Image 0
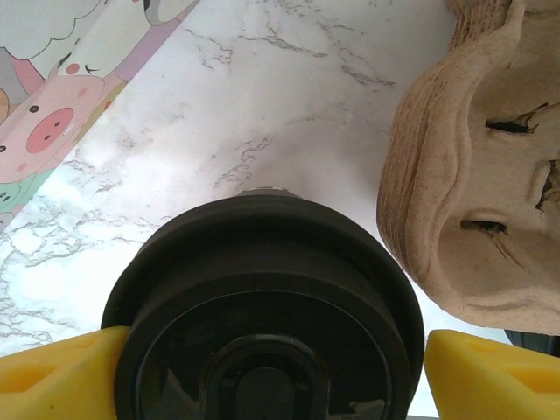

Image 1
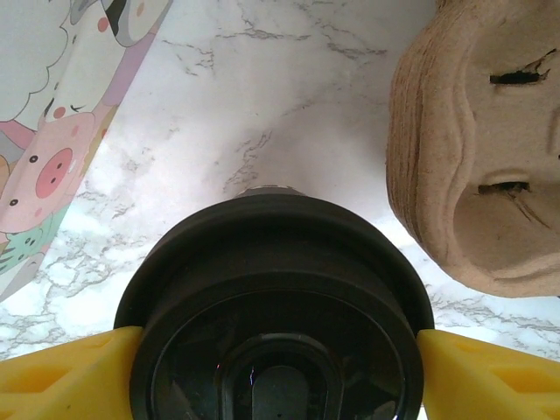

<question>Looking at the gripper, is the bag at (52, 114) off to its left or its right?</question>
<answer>left</answer>
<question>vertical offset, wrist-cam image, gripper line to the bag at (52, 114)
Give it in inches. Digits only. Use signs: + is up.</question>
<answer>1.9</answer>
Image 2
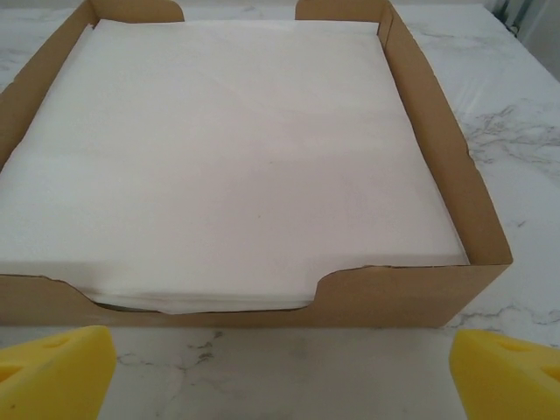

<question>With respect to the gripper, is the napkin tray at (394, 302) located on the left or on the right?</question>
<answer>right</answer>
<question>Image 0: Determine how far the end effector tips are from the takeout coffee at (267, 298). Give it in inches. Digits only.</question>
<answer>1.0</answer>
